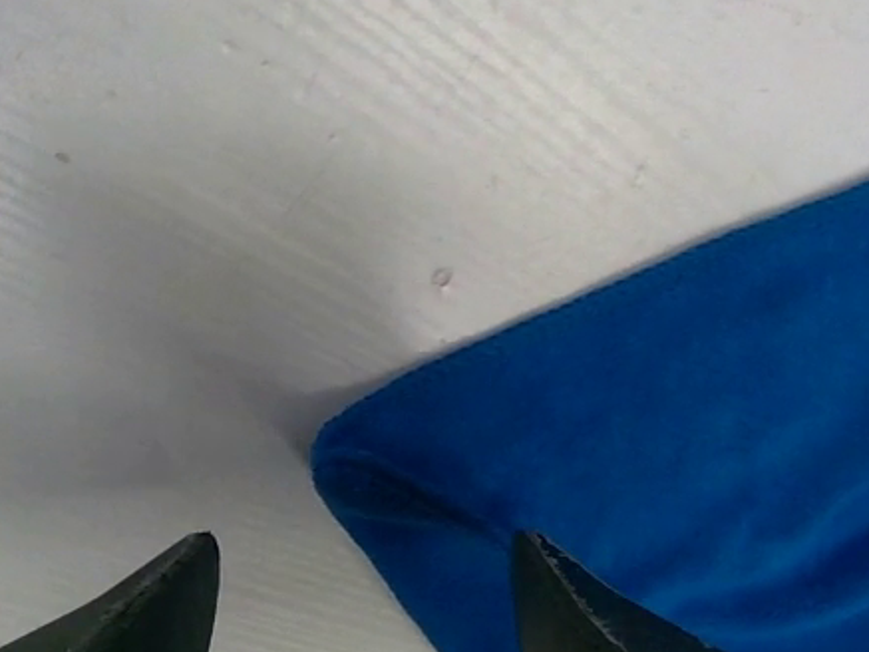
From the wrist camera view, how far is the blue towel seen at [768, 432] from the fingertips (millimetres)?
115

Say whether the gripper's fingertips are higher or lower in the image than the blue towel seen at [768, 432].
lower

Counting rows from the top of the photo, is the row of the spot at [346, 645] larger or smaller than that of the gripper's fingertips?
larger

